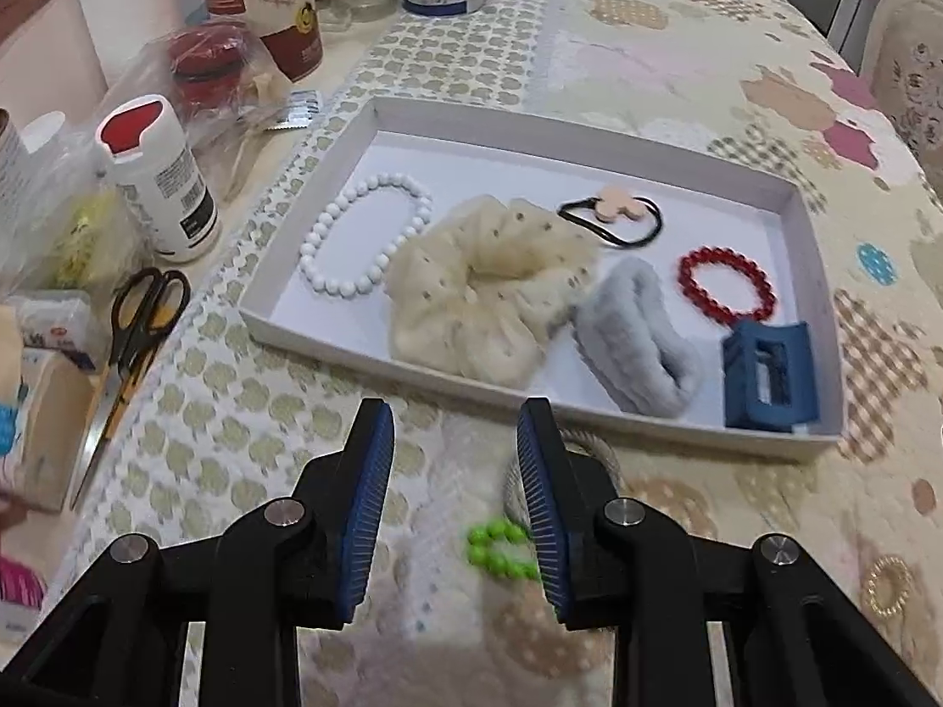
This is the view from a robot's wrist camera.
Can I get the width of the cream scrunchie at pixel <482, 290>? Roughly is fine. approx. 10 cm
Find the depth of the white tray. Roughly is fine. approx. 39 cm
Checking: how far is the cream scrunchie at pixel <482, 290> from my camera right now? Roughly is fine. approx. 27 cm
